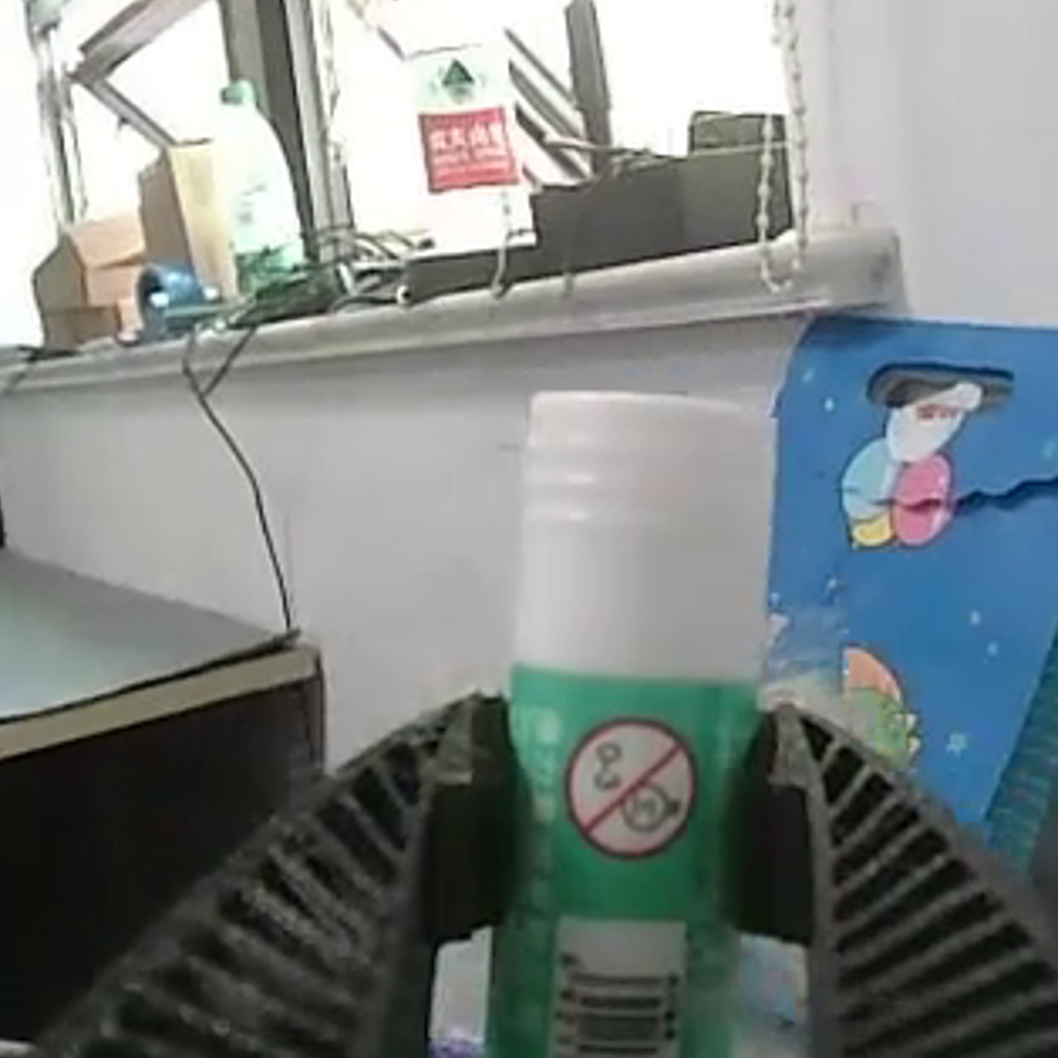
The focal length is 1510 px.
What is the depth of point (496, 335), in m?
0.877
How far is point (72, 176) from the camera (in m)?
2.220
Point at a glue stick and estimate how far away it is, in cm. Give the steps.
Position in the image: (645, 493)
Edges: (515, 820), (727, 836)
Apparent span = √((727 − 515)² + (836 − 820)²) = 213 px
True span ≈ 1.8 cm
Depth = focal length × true span / apparent span = 1510 × 1.8 / 213 = 12.8 cm
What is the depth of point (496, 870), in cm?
12.3
